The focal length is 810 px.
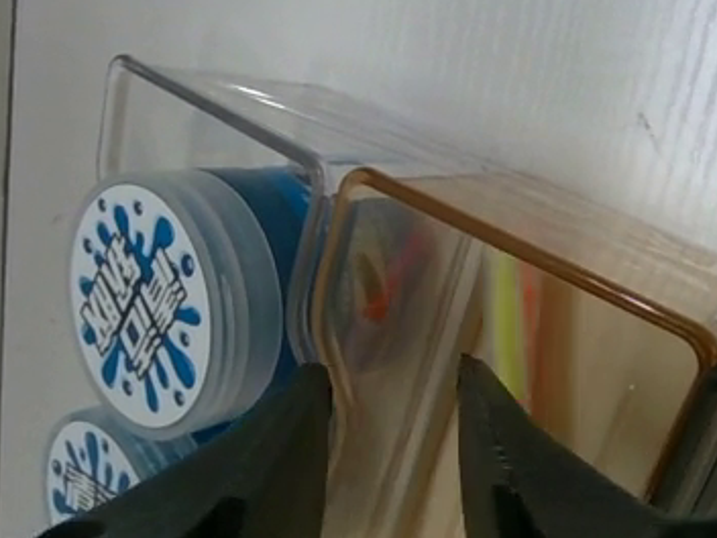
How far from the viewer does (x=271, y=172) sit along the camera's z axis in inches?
8.24

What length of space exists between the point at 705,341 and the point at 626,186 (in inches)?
3.05

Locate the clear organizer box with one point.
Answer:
(581,259)

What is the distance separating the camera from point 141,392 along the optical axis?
19.6 centimetres

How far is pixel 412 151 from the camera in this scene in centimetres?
21.4

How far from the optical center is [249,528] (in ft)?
0.264

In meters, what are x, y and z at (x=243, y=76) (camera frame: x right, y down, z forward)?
(-0.036, -0.062, 0.262)

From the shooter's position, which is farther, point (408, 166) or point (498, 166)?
point (498, 166)

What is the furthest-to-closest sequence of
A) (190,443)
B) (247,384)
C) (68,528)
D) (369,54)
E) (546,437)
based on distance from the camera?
(369,54)
(190,443)
(247,384)
(546,437)
(68,528)

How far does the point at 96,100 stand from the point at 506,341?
0.192 m

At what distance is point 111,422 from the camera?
8.34 inches

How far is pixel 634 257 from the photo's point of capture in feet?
0.536

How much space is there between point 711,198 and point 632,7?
0.048 metres

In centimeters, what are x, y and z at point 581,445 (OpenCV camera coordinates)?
(5.8, 4.6, 20.5)

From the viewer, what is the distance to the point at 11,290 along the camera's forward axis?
1.245 ft

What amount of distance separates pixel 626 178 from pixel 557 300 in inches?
1.39

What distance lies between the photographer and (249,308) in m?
0.178

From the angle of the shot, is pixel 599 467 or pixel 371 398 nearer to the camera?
pixel 599 467
